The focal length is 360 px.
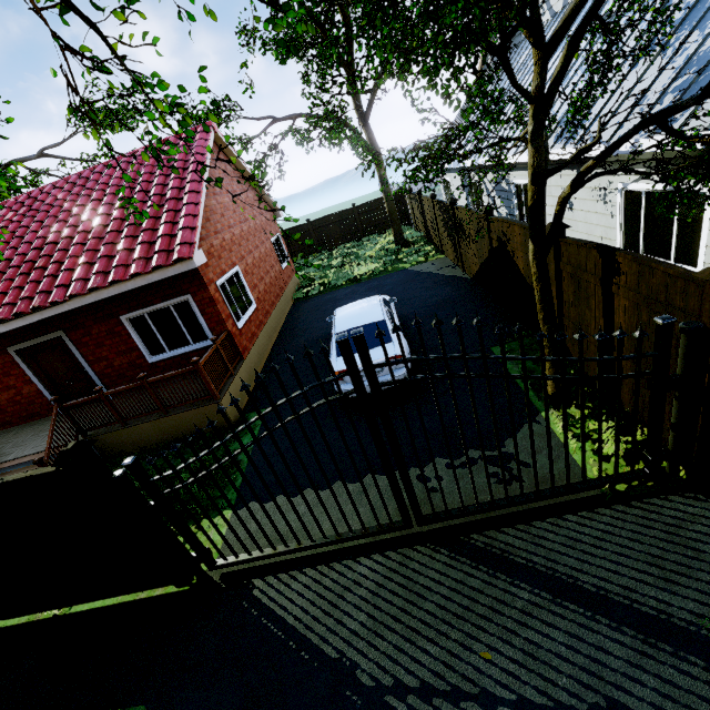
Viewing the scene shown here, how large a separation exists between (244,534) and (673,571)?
5335 mm

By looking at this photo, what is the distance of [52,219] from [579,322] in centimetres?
1390

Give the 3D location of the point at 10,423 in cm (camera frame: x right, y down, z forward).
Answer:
(-1031, 204, 1062)

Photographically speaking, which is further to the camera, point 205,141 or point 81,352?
point 205,141

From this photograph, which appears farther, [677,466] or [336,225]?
[336,225]

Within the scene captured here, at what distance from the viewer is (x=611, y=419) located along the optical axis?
17.4 feet

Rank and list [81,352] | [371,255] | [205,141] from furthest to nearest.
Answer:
[371,255]
[205,141]
[81,352]

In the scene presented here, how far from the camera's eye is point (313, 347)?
35.8 ft

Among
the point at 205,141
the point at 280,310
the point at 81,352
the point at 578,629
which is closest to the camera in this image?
the point at 578,629

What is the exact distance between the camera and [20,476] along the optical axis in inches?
162

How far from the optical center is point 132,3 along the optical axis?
13.6ft

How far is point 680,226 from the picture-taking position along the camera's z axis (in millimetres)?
5727

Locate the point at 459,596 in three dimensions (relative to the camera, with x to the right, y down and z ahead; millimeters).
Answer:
(1158, 2664, 3920)

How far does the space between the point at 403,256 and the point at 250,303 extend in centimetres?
846

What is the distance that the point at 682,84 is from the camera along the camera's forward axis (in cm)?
506

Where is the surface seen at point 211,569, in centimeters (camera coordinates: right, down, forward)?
(-204, 305, 505)

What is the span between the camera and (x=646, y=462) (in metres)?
4.24

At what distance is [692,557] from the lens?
11.8 ft

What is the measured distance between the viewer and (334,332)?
7859 mm

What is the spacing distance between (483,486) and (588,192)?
682 cm

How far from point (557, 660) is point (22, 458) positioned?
11220mm

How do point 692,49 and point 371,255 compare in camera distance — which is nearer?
point 692,49

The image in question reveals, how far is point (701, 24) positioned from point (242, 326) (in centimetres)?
1052
